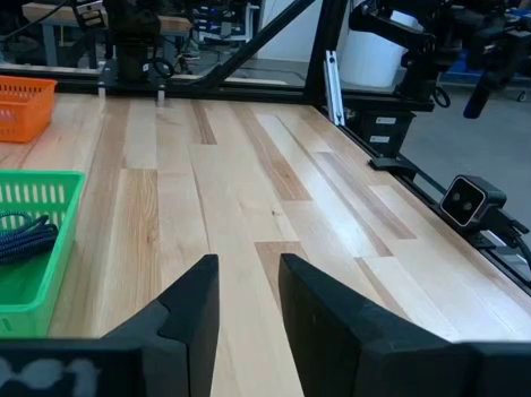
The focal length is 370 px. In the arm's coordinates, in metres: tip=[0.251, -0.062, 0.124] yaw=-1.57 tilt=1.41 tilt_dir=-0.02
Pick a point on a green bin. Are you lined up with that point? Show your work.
Green bin: pixel (42, 191)
Where the gripper would land, going straight down: below the picture
Offset right in the picture ≈ -0.152 m
Offset up in the picture ≈ 0.188 m
Picture right, in the arm's axes = (cos(yaw), sin(yaw)) = (cos(-1.57), sin(-1.57)) = (0.001, -1.000)
Picture up, in the arm's axes = (-sin(yaw), cos(yaw)) = (1.000, 0.001)
Move = offset right * picture right + offset up * picture up = -0.152 * (0.001, -1.000) + 0.188 * (1.000, 0.001) = (0.188, 0.152) m
New position = tip + move = (0.251, -0.062) + (0.188, 0.152) = (0.439, 0.090) m
Length of the move = sqrt(0.188^2 + 0.152^2) = 0.242 m
Lined up (within 0.02 m)? 0.242 >= 0.02, so no
